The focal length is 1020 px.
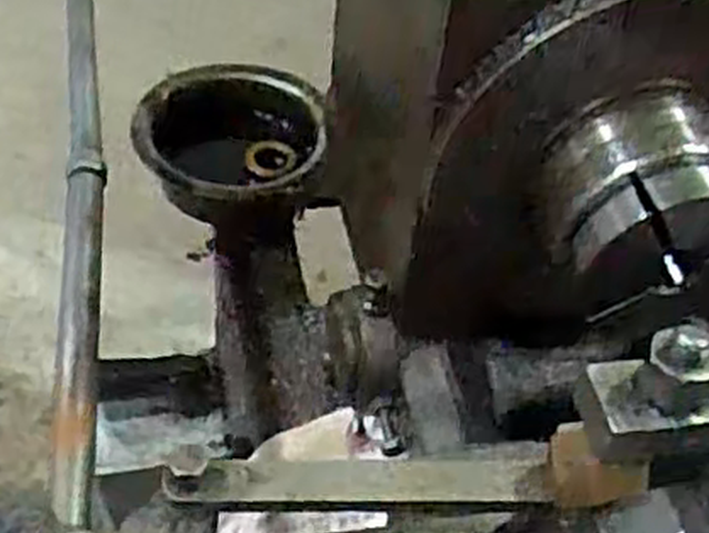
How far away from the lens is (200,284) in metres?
0.71

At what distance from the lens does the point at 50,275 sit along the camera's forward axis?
1720 mm

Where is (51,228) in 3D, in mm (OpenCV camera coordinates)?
(-539, -67, 1794)

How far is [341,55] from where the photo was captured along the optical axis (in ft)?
1.98

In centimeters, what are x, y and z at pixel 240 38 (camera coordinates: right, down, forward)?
(-9.2, -17.6, 82.6)

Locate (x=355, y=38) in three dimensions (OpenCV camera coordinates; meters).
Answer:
(-0.001, -0.124, 0.587)

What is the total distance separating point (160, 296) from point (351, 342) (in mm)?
267

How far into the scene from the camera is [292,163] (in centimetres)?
71.2

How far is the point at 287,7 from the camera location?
0.77 meters

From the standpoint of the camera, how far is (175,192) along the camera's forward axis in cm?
68.0

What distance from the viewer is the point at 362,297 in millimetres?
467

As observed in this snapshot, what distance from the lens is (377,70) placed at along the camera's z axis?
2.005 feet

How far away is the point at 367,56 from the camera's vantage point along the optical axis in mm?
601
